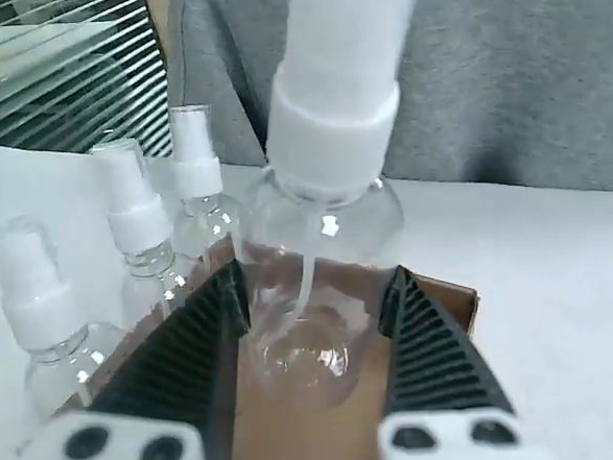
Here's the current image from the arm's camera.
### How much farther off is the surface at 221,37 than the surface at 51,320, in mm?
241

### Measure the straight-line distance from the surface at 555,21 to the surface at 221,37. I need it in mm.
260

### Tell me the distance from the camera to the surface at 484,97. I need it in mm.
362

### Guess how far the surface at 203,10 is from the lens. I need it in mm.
396

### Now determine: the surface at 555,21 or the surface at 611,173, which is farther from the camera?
surface at 611,173

